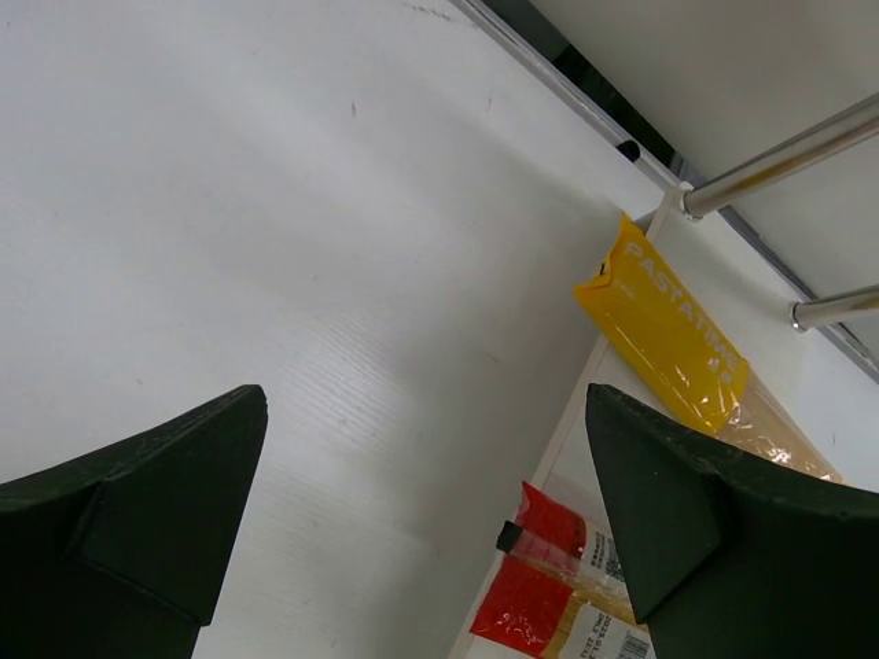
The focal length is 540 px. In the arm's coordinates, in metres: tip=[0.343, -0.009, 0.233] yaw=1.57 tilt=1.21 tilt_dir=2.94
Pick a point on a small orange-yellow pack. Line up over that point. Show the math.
Small orange-yellow pack: at (642, 308)
Where the gripper would land: (277, 446)
Offset right in the image ~ 0.231 m
Offset up in the image ~ 0.096 m
Image right, in the arm's axes = (cos(yaw), sin(yaw)) = (cos(1.57), sin(1.57)) = (0.001, 1.000)
Image up, in the arm's axes = (-sin(yaw), cos(yaw)) = (-1.000, 0.001)
Move = offset right * image right + offset up * image up = 0.231 * (0.001, 1.000) + 0.096 * (-1.000, 0.001) = (-0.096, 0.231) m
Goal = tip + move = (0.343, -0.009) + (-0.096, 0.231) = (0.247, 0.222) m
Distance to move = sqrt((-0.096)**2 + 0.231**2) = 0.250 m
Lined up before moving (within 0.02 m)? 0.250 >= 0.02, so no
